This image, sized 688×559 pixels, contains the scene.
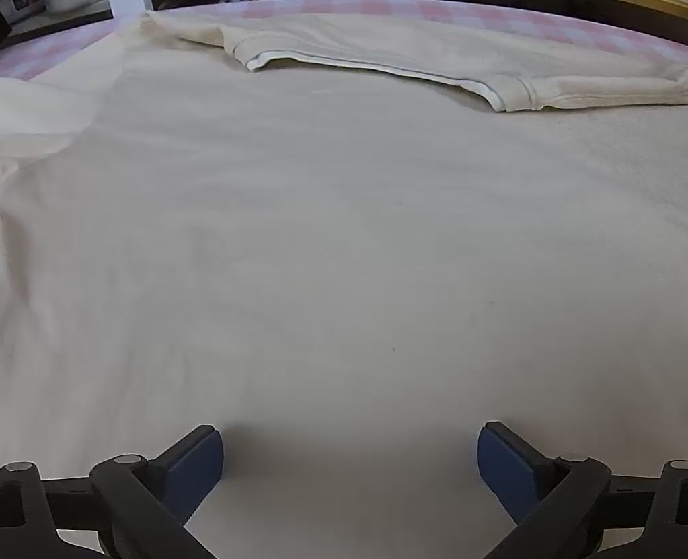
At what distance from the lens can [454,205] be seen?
0.243m

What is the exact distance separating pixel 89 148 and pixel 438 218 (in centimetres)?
21.9

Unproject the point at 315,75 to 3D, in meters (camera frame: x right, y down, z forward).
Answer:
(-0.020, -0.140, 0.328)

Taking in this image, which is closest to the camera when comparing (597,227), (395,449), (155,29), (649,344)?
(395,449)

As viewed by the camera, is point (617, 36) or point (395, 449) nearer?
point (395, 449)

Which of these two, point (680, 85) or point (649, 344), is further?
point (680, 85)

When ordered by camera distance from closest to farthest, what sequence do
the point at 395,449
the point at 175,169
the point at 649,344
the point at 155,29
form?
1. the point at 395,449
2. the point at 649,344
3. the point at 175,169
4. the point at 155,29

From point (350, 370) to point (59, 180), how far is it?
21.3 centimetres

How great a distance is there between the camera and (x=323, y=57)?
337 millimetres

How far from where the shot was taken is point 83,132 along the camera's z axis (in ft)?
0.985

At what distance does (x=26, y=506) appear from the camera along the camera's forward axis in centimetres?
7.2

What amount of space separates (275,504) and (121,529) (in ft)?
0.295

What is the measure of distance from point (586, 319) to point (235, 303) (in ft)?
0.488

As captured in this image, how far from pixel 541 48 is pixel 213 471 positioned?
1.247 ft

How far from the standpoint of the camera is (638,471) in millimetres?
156

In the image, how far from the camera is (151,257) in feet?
0.739

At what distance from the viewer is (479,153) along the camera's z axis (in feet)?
0.885

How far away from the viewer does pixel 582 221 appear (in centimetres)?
23.7

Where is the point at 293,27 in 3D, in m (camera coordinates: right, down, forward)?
(-0.041, -0.204, 0.375)

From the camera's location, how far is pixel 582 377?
18.3 cm

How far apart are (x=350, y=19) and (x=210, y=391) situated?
0.330 m

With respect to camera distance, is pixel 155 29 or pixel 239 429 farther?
pixel 155 29

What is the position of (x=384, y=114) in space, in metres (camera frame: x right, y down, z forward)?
(0.024, -0.099, 0.294)
